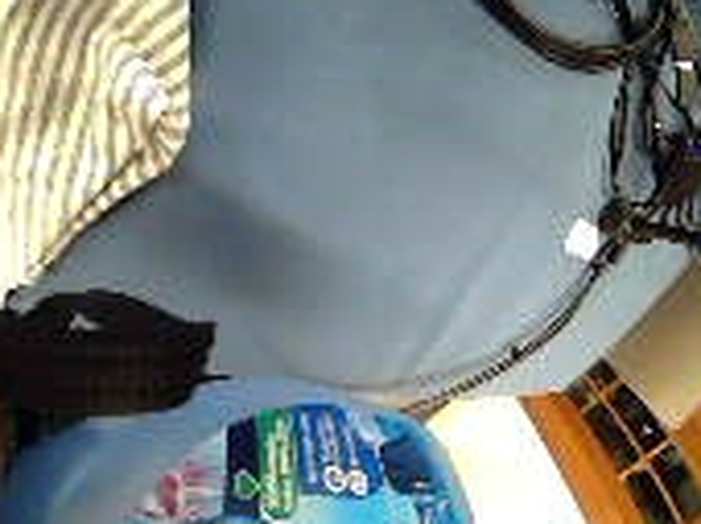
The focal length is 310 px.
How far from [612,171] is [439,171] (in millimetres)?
146

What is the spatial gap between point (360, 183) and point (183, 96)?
107 millimetres

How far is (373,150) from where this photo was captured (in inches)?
6.68

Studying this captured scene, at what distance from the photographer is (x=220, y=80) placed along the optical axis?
0.473 ft

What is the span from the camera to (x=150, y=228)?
0.174 m

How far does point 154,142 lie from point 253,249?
0.084 metres

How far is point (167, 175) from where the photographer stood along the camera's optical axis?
0.535ft

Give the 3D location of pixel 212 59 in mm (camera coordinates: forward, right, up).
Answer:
(138, -69, 105)

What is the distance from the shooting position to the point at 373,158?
0.564 feet

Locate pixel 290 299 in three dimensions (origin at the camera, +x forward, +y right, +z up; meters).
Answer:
(0.209, -0.041, -0.024)

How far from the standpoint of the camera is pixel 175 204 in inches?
6.71

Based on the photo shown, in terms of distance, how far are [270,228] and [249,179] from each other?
3.1cm

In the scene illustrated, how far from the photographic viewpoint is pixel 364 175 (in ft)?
0.577

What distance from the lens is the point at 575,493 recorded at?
3.148ft

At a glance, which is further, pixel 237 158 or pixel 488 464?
pixel 488 464

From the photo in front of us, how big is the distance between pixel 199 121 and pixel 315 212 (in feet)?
0.269

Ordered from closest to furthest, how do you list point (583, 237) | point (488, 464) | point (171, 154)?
point (171, 154) < point (583, 237) < point (488, 464)

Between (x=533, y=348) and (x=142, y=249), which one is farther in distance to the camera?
(x=533, y=348)

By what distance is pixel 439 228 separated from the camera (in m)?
0.197

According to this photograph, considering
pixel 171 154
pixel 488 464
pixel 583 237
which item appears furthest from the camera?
pixel 488 464

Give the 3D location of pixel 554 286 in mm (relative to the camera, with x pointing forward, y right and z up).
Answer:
(238, 176, -15)

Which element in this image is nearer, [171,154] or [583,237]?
[171,154]

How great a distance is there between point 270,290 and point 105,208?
119 mm
